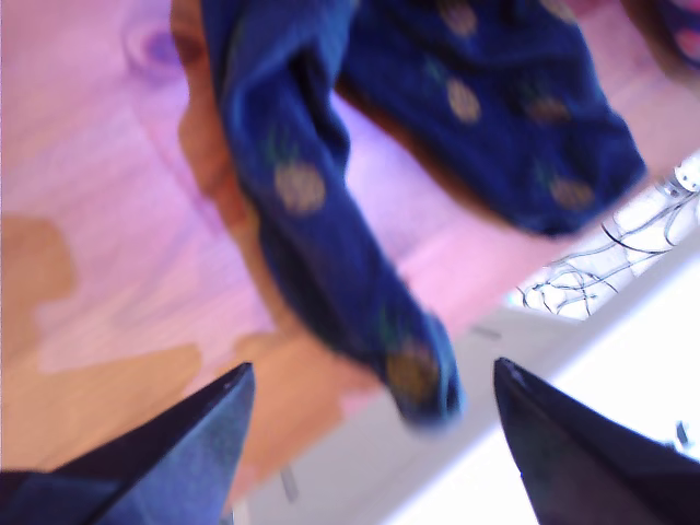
Prompt: Could you estimate how far the wooden tabletop at (100, 197) is from the camera? Answer in cm. No need to be exact.
Response: The distance between the lens and the wooden tabletop at (100, 197) is 15 cm.

Prompt: What's the additional depth of pixel (335, 406) compared with pixel (116, 393)? Answer in cm. No need to be exact.
Response: The extra depth of pixel (335, 406) over pixel (116, 393) is 3 cm.

Prompt: What's the camera's distance to pixel (431, 155)? Answer in cm. No need to be exact.
Response: The distance between the lens and pixel (431, 155) is 18 cm.

Prompt: Range to pixel (187, 241)? Answer in cm. No need to be exact.
Response: By my estimate, pixel (187, 241) is 16 cm from the camera.

Prompt: Range to pixel (476, 106)? Answer in cm. No need to be exact.
Response: Pixel (476, 106) lies at roughly 17 cm from the camera.

Prompt: Is pixel (557, 158) farther from the camera than pixel (170, 34)? Answer yes or no.
Response: Yes

